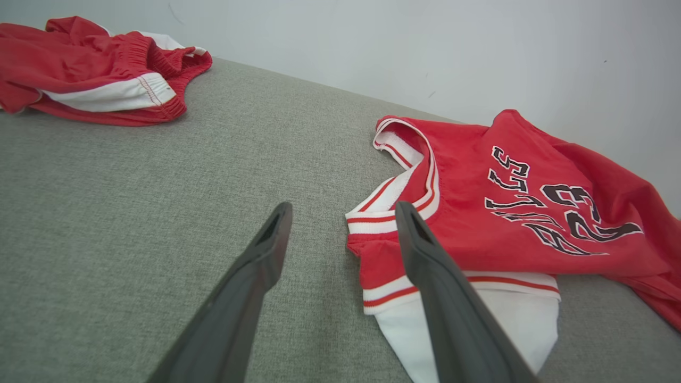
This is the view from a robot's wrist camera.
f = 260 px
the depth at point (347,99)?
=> Somewhere near 35.6 cm.
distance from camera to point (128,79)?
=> Estimated at 17.8 cm.
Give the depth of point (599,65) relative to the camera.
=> Somewhere near 55.5 cm.
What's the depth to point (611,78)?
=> 57.1 cm.
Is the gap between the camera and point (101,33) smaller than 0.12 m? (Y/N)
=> N
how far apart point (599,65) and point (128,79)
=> About 88.1 cm, straight-line.
